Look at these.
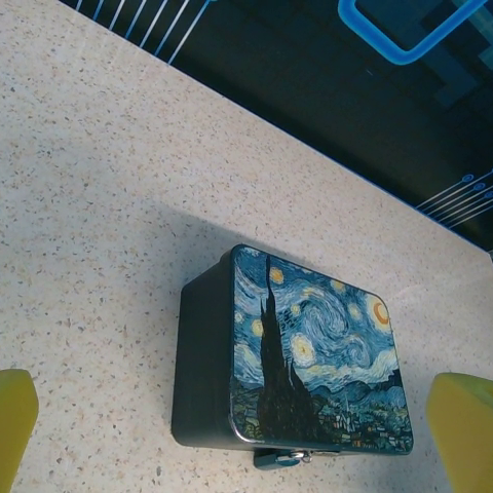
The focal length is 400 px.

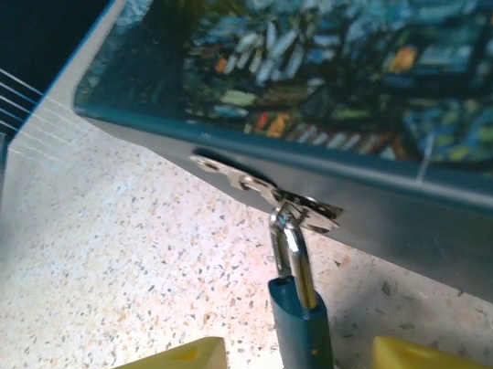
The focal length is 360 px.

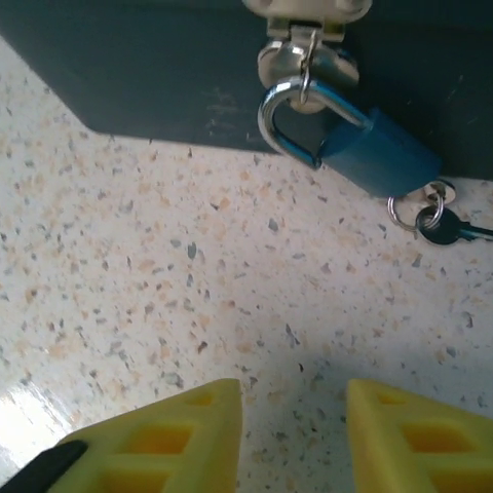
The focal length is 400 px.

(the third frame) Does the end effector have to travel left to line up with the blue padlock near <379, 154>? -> no
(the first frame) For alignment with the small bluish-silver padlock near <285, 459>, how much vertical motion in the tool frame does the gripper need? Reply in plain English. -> I'd say 0.191 metres down.
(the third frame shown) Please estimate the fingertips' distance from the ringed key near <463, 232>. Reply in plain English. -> The ringed key near <463, 232> is 0.071 metres away.
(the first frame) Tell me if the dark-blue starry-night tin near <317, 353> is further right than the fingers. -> yes
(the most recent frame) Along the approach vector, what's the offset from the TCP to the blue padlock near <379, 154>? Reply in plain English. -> 0.032 metres along the approach axis.
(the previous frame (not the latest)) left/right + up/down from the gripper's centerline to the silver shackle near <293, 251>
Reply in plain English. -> 0.002 metres to the left and 0.029 metres up.
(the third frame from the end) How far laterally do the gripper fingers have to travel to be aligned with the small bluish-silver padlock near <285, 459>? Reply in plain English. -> It comes to 0.039 metres to the right.
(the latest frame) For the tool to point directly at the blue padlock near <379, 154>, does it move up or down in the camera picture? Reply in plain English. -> Direction: up.
